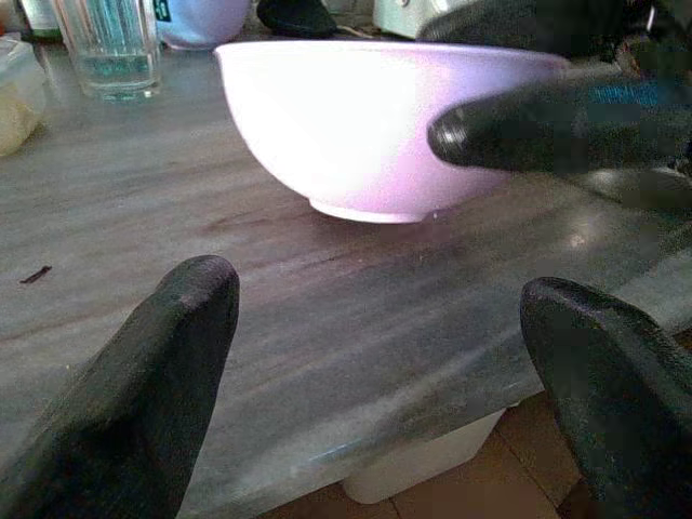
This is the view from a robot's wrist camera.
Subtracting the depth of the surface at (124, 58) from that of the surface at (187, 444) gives -10 inches.
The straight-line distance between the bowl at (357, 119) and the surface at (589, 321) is 3 inches.
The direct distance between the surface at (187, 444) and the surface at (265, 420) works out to 2 inches.
